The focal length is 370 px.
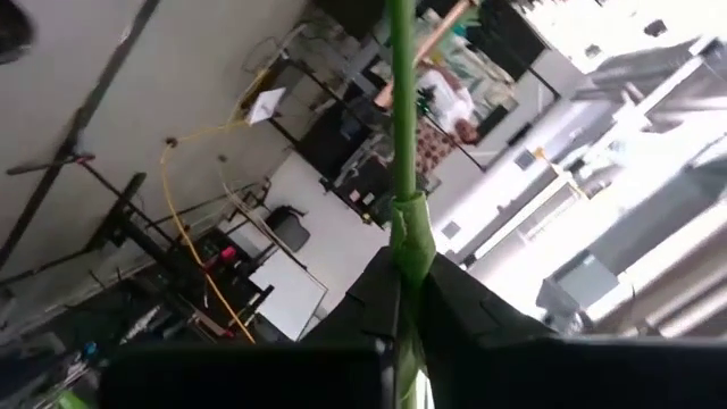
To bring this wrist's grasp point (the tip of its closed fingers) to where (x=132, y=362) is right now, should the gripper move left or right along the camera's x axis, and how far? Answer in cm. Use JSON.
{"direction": "left", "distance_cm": 3.2}

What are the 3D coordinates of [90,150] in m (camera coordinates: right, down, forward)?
(-1.361, -0.256, 1.831)

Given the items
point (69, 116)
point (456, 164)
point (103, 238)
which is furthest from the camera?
point (456, 164)

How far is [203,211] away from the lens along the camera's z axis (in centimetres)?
390.0

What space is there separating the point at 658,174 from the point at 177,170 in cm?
378.2

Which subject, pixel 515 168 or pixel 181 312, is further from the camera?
pixel 515 168

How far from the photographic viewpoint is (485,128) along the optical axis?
12.755ft

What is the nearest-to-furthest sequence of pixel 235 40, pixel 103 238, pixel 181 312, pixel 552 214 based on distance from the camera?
1. pixel 181 312
2. pixel 235 40
3. pixel 103 238
4. pixel 552 214

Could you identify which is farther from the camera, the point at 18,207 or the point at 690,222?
the point at 690,222

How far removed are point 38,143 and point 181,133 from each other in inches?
36.71

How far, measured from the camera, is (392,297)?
73 millimetres

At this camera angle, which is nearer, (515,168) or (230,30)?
(230,30)

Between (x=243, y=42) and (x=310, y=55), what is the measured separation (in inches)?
32.33

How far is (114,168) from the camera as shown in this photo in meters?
2.10

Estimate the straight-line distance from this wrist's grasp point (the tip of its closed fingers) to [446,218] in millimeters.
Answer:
4080

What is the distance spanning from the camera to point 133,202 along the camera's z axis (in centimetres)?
255.5

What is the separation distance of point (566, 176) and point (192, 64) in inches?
128.82

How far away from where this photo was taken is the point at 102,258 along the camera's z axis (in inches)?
109.24

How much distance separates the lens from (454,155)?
13.059 ft

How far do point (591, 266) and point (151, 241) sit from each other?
3.16m

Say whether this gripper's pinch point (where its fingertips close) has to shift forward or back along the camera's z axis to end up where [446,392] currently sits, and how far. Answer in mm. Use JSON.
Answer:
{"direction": "back", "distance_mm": 38}

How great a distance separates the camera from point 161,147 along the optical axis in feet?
7.75

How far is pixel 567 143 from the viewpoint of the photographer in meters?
3.72

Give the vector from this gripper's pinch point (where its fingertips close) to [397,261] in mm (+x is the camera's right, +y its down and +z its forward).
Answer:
(-2, -4, -20)

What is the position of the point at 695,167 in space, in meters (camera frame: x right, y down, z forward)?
(2.386, -0.242, 2.608)

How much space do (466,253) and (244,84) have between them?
277.0cm

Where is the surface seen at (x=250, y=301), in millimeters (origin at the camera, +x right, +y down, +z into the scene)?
(-645, 579, 2131)
